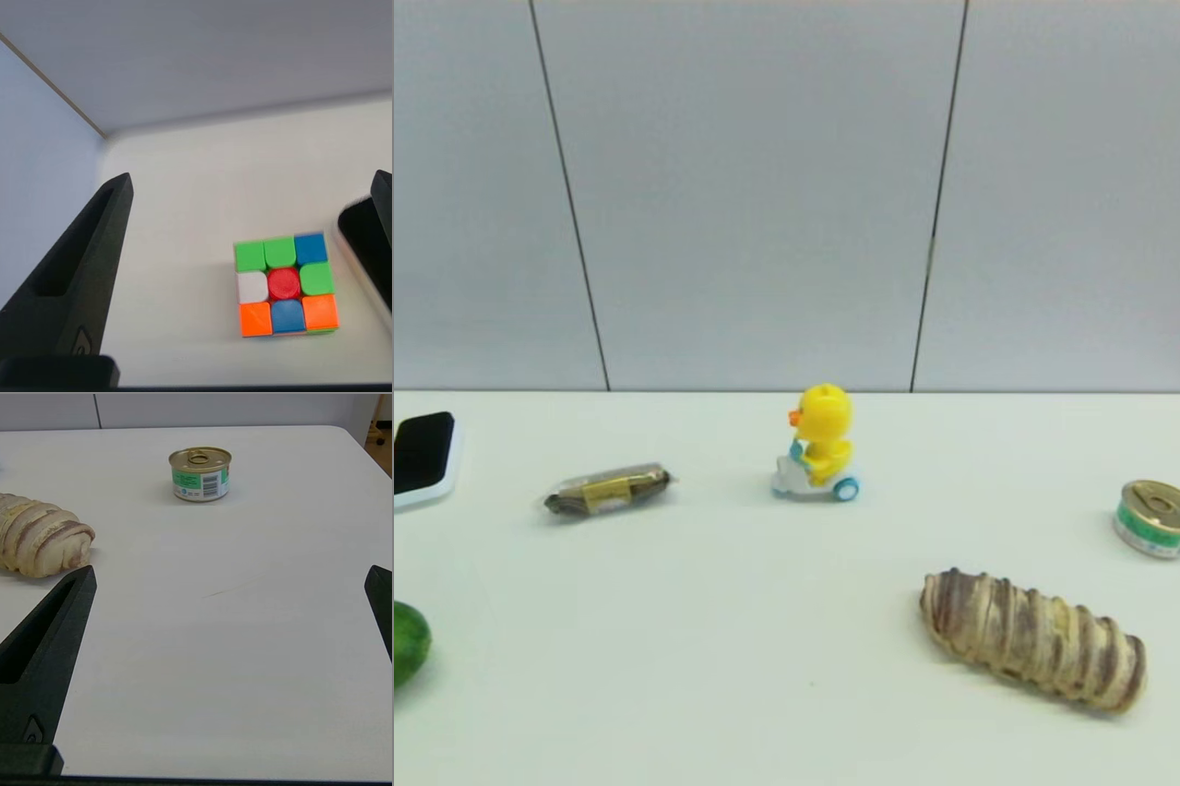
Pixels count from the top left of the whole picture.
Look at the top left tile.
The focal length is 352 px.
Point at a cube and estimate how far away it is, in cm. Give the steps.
Position in the image: (286, 284)
Opposite edges: (280, 237), (290, 334)
Apparent span = √((290 - 280)² + (334 - 237)²) = 98 px
Actual span ≈ 5.7 cm
Depth = focal length × actual span / apparent span = 352 × 5.7 / 98 = 20.5 cm
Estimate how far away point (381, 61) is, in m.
0.275
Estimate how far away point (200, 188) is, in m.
0.313
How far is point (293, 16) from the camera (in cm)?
23.4
